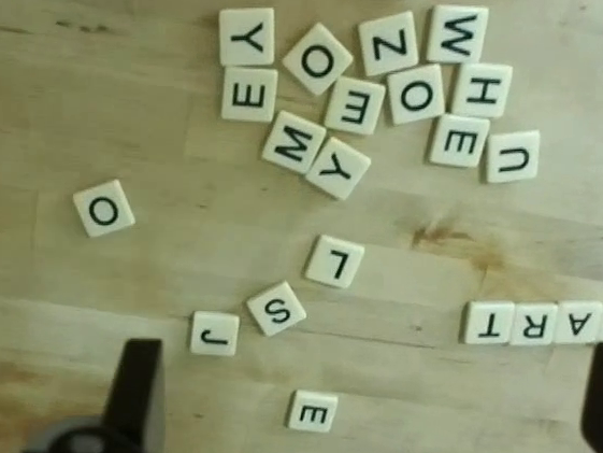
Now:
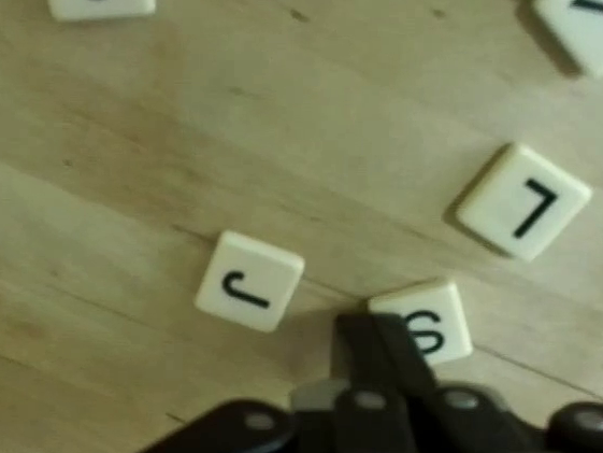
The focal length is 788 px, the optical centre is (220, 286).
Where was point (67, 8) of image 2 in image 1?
[95, 231]
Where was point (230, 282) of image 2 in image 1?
[204, 336]
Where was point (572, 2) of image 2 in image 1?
[320, 173]
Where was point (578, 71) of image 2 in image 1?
[336, 198]
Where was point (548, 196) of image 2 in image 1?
[344, 255]
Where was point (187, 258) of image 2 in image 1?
[180, 329]
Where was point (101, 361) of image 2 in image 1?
hidden
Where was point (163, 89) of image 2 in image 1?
[148, 254]
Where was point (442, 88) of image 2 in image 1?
[277, 220]
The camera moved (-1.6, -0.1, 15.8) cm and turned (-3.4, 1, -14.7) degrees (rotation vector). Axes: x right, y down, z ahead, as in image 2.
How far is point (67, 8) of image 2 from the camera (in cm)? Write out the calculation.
In image 1: (95, 231)
Lens distortion: small
With the camera's turn undone = (95, 231) rotated by (3.4, -1, 14.7) degrees = (104, 152)
Parallax in y = 152 - 8 = 144 px
Pixels from centre = 152 - 286 = -134 px
Depth = (focal length * move down - pixels from centre * move ahead) / parallax = (788 * (-0.1) - (-134) * 15.8) / 144 = (-78.8 - (-2117.2)) / 144 = 2038.4 / 144 = 14.2 cm
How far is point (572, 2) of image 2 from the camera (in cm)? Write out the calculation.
In image 1: (320, 173)
Lens distortion: small
With the camera's turn undone = (320, 173) rotated by (3.4, -1, 14.7) degrees = (339, 153)
Parallax in x = 339 - 572 = -233 px
Pixels from centre = 339 - 220 = 119 px
Depth = (focal length * move right - pixels from centre * move ahead) / parallax = (788 * (-1.6) - 119 * 15.8) / (-233) = (-1260.8 - 1880.2) / (-233) = -3141 / (-233) = 13.5 cm
